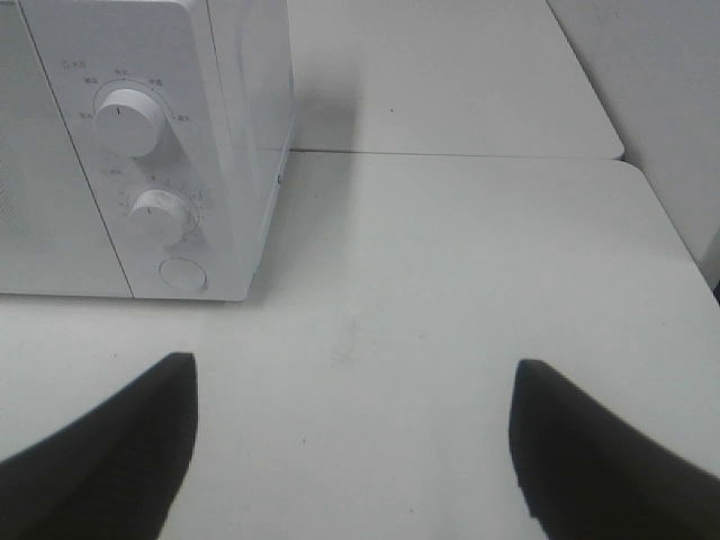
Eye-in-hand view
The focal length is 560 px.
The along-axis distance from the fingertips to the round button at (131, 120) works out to 24 cm.
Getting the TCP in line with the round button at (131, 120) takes 13 cm to the left and 2 cm up.
